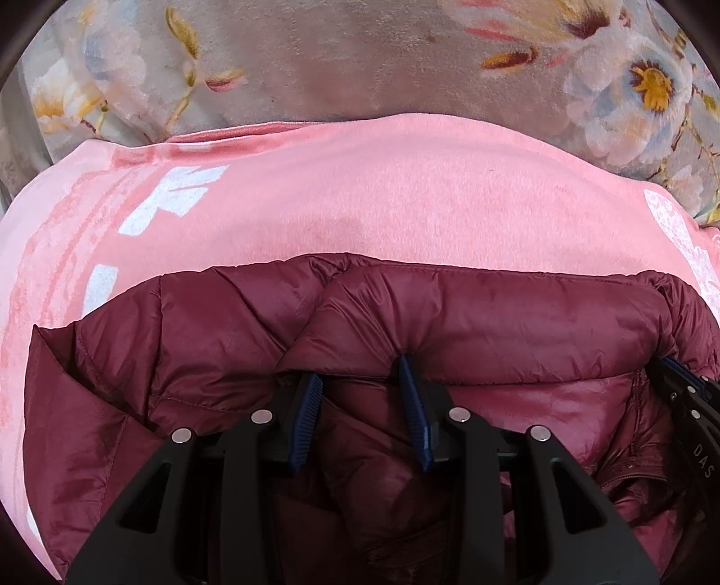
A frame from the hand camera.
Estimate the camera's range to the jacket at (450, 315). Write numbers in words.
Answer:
Ten centimetres.
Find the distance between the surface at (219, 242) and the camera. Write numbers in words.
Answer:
Fifteen centimetres.
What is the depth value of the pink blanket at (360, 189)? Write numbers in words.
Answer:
Sixteen centimetres.
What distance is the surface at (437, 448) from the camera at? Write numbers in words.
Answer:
Seven centimetres.
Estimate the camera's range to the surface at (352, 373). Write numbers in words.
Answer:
Ten centimetres.
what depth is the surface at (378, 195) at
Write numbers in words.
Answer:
Sixteen centimetres.
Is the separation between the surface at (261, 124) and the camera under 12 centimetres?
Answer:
Nope.
